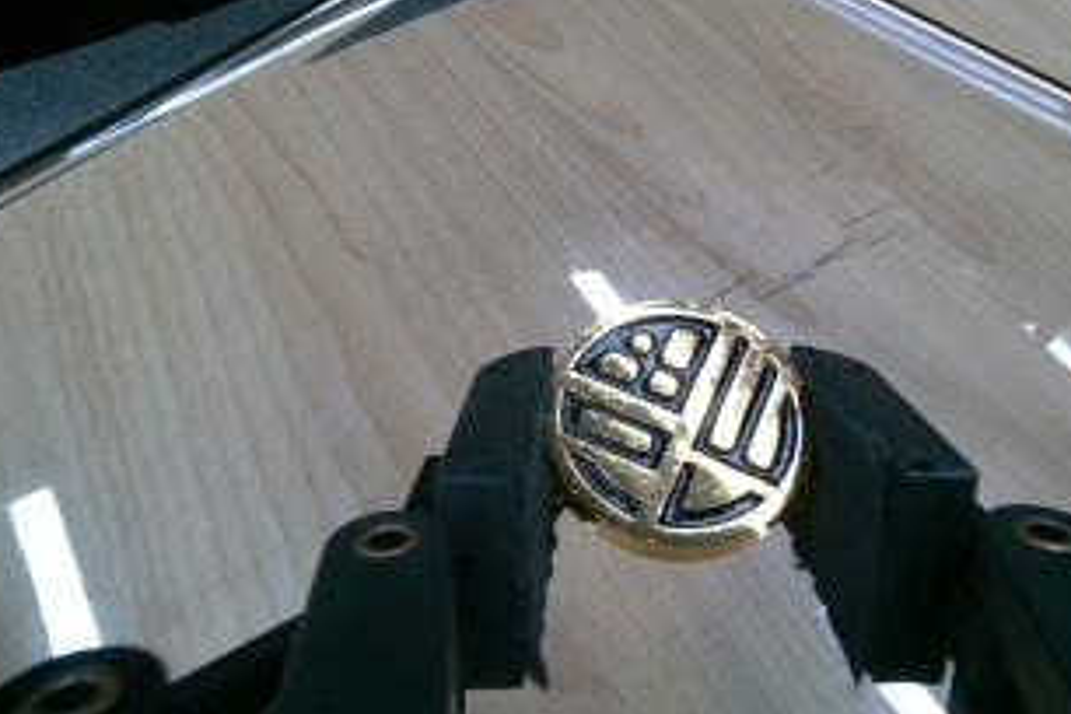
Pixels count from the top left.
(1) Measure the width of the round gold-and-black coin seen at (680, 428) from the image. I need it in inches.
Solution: Around 1.2 inches
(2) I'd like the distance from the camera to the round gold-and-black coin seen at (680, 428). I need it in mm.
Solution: Around 91 millimetres
